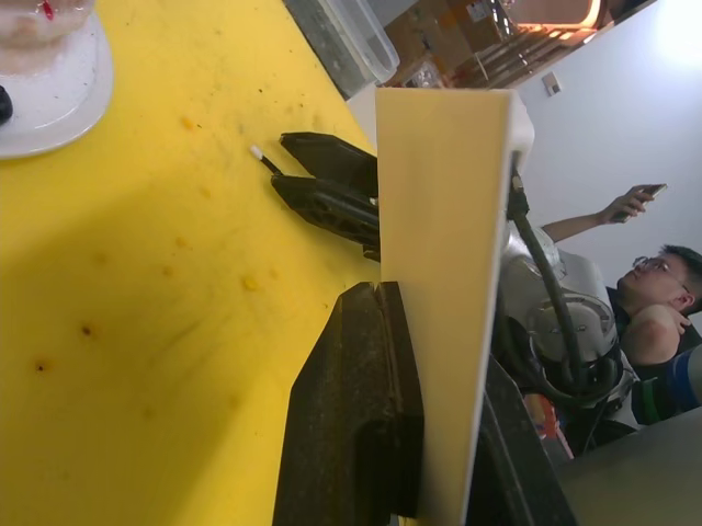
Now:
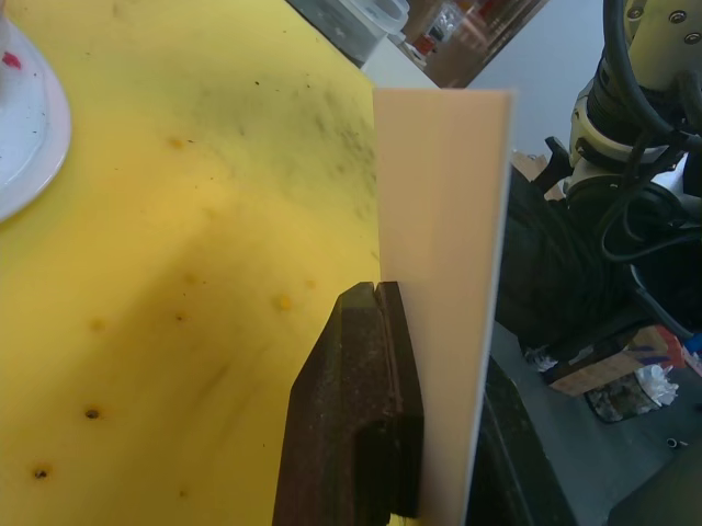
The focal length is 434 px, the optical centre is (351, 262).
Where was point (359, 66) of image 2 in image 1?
[345, 99]
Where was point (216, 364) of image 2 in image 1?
[190, 318]
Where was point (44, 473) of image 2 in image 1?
[46, 367]
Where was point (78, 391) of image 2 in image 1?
[81, 309]
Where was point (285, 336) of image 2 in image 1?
[247, 312]
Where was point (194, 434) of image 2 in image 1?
[164, 369]
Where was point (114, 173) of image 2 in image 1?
[134, 136]
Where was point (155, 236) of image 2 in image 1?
[158, 199]
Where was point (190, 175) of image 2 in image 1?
[194, 155]
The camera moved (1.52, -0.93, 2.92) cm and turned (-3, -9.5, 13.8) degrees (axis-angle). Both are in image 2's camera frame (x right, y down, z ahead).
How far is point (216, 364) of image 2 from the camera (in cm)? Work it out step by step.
In image 1: (190, 318)
Lens distortion: small
Without the rotation = (190, 318) rotated by (3, 9.5, -13.8) degrees = (282, 320)
Disparity in x = 282 − 216 = 66 px
Pixels from centre = 282 − 351 = -69 px
Depth = (focal length × move right − pixels from centre × move ahead) ÷ disparity = (434 × 1.52 − (-69) × 2.92) ÷ 66 = (659.68 − (-201.48)) ÷ 66 = 861.16 ÷ 66 = 13.0 cm
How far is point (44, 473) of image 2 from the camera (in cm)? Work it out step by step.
In image 1: (46, 367)
Lens distortion: small
Without the rotation = (46, 367) rotated by (3, 9.5, -13.8) degrees = (172, 390)
Disparity in x = 172 − 44 = 128 px
Pixels from centre = 172 − 351 = -179 px
Depth = (focal length × move right − pixels from centre × move ahead) ÷ disparity = (434 × 1.52 − (-179) × 2.92) ÷ 128 = (659.68 − (-522.68)) ÷ 128 = 1182.36 ÷ 128 = 9.2 cm
